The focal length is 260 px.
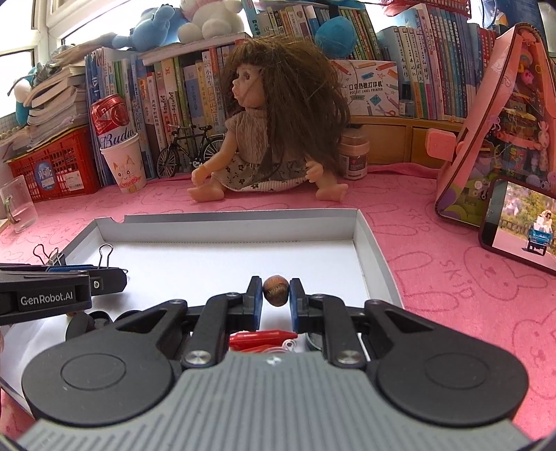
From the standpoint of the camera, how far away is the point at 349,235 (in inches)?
9.56

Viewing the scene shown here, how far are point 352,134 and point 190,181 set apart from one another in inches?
11.01

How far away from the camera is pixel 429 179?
36.3 centimetres

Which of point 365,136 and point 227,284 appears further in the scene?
point 365,136

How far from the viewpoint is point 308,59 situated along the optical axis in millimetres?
267

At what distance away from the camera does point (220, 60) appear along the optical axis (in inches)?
15.38

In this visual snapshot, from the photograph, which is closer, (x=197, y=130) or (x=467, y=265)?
(x=467, y=265)

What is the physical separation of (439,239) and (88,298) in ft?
1.003

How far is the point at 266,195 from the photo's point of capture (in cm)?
35.2

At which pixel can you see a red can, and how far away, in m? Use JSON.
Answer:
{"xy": [111, 117], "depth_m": 0.348}

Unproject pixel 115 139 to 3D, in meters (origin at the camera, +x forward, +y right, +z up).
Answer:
(0.368, -0.271, 0.139)

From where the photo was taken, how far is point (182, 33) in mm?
387

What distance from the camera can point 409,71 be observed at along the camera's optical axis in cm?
34.6

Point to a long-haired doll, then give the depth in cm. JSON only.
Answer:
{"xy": [268, 132], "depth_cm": 33.2}

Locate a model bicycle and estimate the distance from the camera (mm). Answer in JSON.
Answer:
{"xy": [191, 149], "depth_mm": 455}

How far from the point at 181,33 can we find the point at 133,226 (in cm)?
39.8

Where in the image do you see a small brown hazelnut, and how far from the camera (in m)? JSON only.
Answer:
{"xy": [275, 289], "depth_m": 0.134}

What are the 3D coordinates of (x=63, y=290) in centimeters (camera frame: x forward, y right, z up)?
(9.8, -11.0, -3.6)

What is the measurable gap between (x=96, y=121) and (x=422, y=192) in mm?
535

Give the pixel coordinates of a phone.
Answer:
[517,225]

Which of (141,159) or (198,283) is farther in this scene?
(141,159)

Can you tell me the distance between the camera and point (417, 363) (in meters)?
0.049
